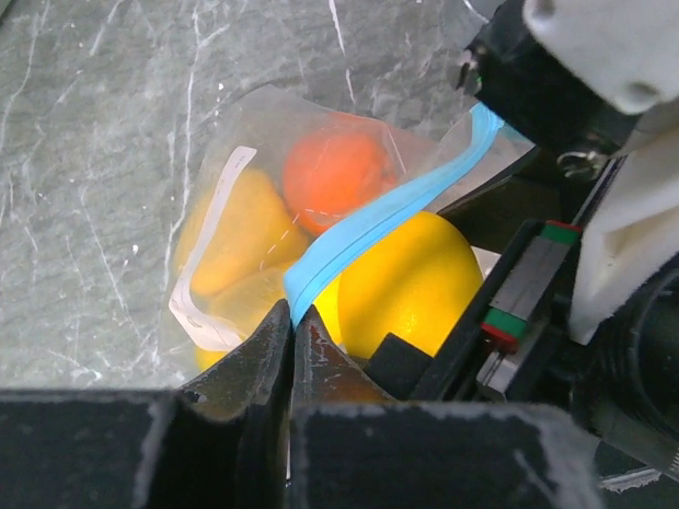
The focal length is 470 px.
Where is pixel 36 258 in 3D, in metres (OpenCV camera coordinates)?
(-0.237, 0.003, 0.356)

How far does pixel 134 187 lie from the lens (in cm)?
36.2

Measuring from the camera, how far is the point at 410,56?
383mm

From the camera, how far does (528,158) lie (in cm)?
16.7

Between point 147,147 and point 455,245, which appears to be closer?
point 455,245

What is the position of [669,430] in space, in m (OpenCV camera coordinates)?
(0.073, 0.039, 0.107)

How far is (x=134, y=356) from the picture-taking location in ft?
1.21

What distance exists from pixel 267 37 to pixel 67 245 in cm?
22.7

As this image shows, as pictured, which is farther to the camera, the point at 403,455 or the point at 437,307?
the point at 437,307

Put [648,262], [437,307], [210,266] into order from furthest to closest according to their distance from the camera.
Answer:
[210,266]
[437,307]
[648,262]

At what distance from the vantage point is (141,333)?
0.37m

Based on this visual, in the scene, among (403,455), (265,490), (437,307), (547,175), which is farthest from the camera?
(437,307)

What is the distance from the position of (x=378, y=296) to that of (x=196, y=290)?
0.21 meters

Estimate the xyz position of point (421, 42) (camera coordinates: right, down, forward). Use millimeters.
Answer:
(65, -171, 383)

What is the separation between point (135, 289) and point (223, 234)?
8.4cm

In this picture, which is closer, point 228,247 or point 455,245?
point 455,245

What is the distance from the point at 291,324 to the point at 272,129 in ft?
0.92

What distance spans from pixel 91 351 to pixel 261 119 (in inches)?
8.98

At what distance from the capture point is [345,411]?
3.4cm

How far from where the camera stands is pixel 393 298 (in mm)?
182

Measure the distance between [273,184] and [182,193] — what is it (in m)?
0.07

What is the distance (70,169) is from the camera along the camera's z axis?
356 millimetres

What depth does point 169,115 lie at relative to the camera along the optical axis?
363mm
